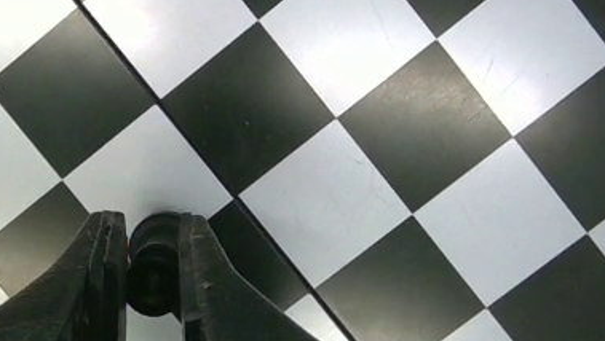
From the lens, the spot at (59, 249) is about 17 centimetres away.
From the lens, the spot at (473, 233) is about 19 centimetres away.
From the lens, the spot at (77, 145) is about 17 centimetres away.
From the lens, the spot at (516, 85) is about 18 centimetres away.
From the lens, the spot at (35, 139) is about 17 centimetres away.
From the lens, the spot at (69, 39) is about 17 centimetres away.
